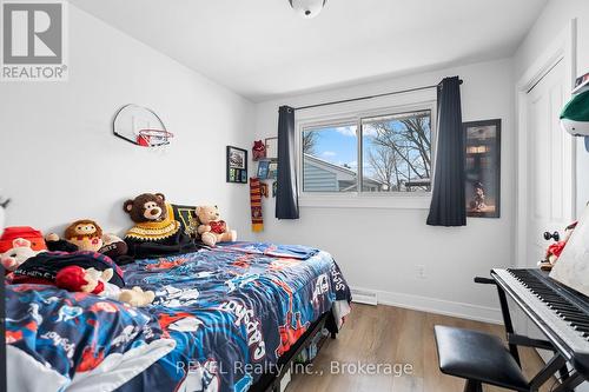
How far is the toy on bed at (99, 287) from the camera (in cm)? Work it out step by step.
Edges: (57, 272), (155, 297)
Physical size ≈ 40.3 cm
Apparent size = √((155 - 57)² + (297 - 272)²) = 101 px
Focal length ≈ 270 px
Distance from the camera = focal length × physical size / apparent size = 270 × 40.3 / 101 = 107.7 cm
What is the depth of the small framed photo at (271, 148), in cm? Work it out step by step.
Edges: (271, 137), (271, 158)
Physical size ≈ 28.6 cm
Apparent size = 158 - 137 = 21 px
Distance from the camera = focal length × physical size / apparent size = 270 × 28.6 / 21 = 367.7 cm
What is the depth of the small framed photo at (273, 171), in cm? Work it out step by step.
Edges: (274, 159), (272, 179)
Physical size ≈ 27.2 cm
Apparent size = √((274 - 272)² + (179 - 159)²) = 20 px
Distance from the camera = focal length × physical size / apparent size = 270 × 27.2 / 20 = 367.2 cm
